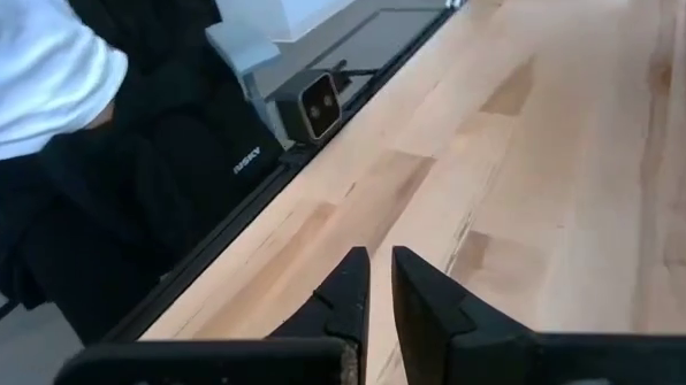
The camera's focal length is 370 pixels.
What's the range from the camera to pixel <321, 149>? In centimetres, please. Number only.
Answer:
31.8
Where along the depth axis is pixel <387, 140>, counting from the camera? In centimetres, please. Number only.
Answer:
30.9
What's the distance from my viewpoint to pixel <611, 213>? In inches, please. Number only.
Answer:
8.4
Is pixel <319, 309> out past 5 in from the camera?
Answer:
no
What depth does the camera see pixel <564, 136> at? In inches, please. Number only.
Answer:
10.6
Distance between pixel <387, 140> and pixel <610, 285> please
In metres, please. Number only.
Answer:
0.182
